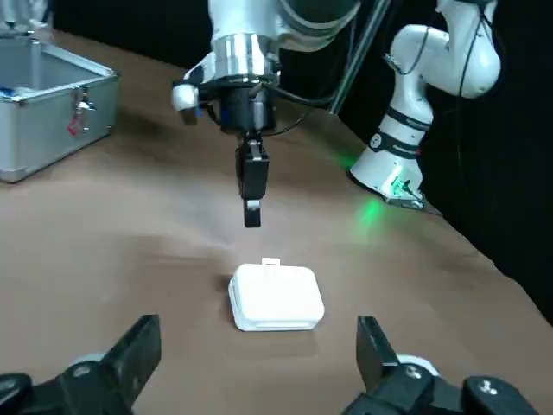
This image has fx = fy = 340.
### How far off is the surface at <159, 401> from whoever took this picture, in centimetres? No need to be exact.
I'd estimate 30 centimetres.

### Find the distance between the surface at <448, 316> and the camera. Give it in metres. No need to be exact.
It's roughly 0.55 metres from the lens.

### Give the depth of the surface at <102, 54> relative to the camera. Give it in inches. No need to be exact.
Roughly 41 inches from the viewpoint.

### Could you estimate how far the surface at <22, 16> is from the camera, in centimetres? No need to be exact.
I'd say 55 centimetres.

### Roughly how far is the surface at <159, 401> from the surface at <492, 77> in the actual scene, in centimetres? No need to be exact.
It's about 83 centimetres.

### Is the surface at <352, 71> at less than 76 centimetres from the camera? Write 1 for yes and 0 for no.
0

